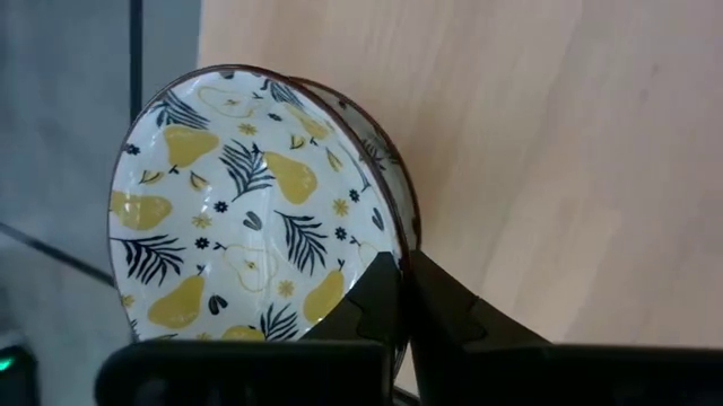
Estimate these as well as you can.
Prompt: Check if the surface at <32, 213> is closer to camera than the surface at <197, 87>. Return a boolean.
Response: False

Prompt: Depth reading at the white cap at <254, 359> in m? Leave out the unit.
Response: White cap not visible.

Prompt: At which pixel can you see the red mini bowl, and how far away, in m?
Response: Not in frame.

